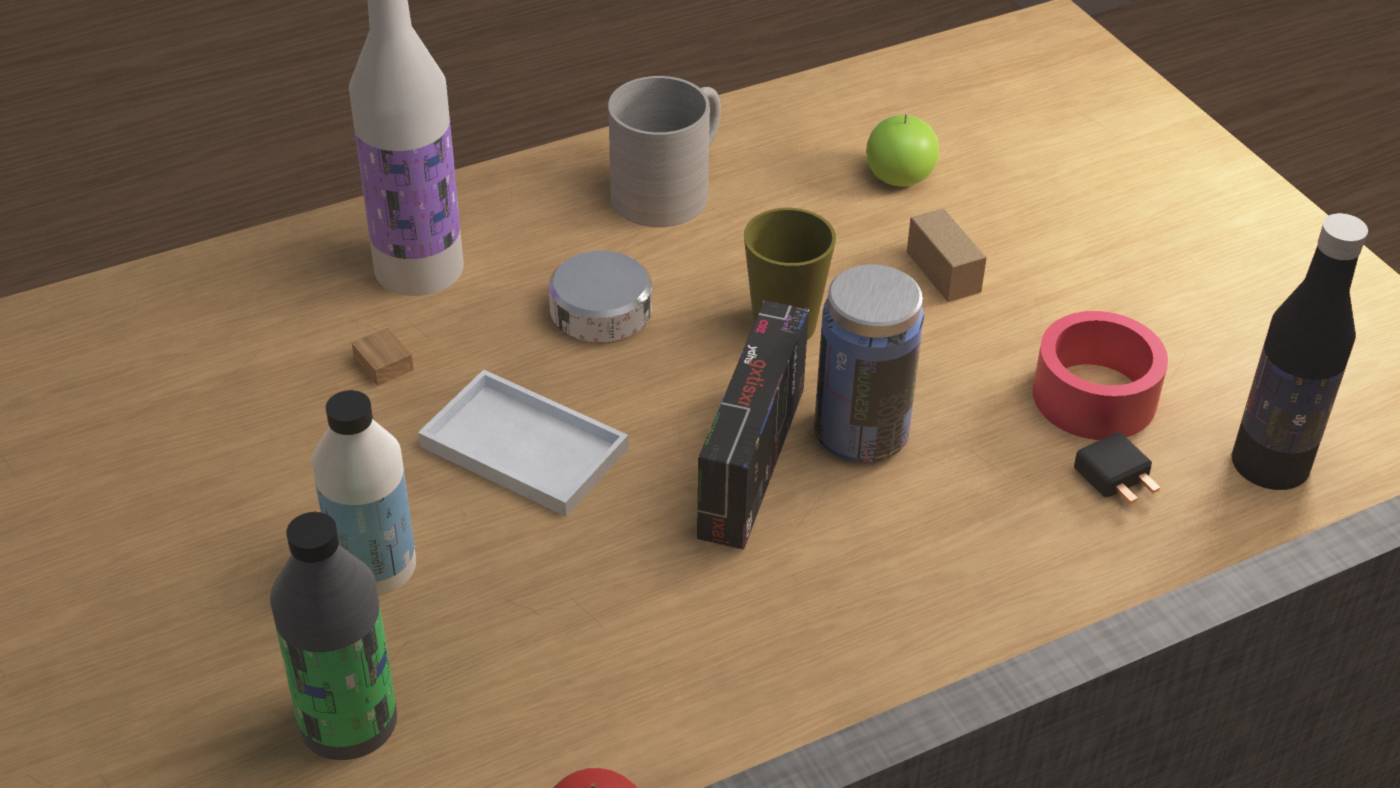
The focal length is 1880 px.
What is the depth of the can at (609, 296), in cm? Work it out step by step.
True size ≈ 8.3 cm
Endpoints: (549, 296), (651, 296)
Size in the image = 651 - 549 = 102 px
Distance from the camera = focal length * true size / size in the image = 1880 * 8.3 / 102 = 153.0 cm
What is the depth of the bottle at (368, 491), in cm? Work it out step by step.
True size ≈ 6.0 cm
Endpoints: (318, 500), (405, 485)
Size in the image = sqrt((405 - 318)^2 + (500 - 485)^2) = 88 px
Distance from the camera = focal length * true size / size in the image = 1880 * 6.0 / 88 = 128.2 cm
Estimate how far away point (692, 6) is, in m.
3.462
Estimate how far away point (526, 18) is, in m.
3.426
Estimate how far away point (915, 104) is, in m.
1.793
